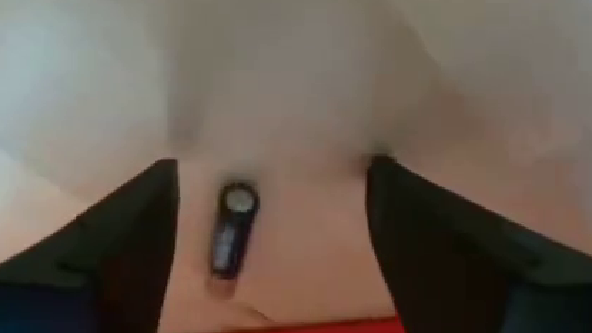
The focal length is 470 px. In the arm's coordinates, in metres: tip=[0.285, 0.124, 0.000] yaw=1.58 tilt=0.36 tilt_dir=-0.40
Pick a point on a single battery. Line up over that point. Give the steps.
Single battery: at (234, 227)
Spot straight below the gripper: (280, 174)
Offset right in the image ≈ -0.010 m
Offset up in the image ≈ -0.018 m
Image right, in the arm's axes = (cos(yaw), sin(yaw)) = (cos(1.58), sin(1.58)) = (-0.009, 1.000)
Image up, in the arm's axes = (-sin(yaw), cos(yaw)) = (-1.000, -0.009)
Move = offset right · image right + offset up · image up = -0.010 · (-0.009, 1.000) + (-0.018) · (-1.000, -0.009) = (0.018, -0.010) m
Target = tip + move = (0.285, 0.124) + (0.018, -0.010) = (0.303, 0.114) m
Length of the move = √(0.018² + (-0.010)²) = 0.021 m
Already lined up (within 0.02 m)? 0.021 ≥ 0.02, so no
